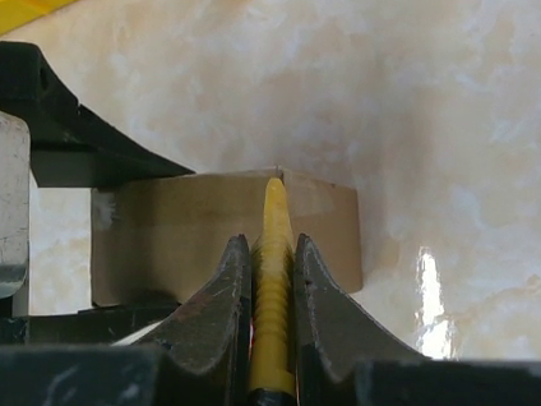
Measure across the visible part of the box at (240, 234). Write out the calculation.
Real size ≈ 14.6 cm
Edges: (92, 243), (359, 227)
Size in the image = √((359 - 92)² + (243 - 227)²) = 267 px
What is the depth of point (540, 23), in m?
0.268
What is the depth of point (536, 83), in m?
0.266
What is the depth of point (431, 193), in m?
0.284
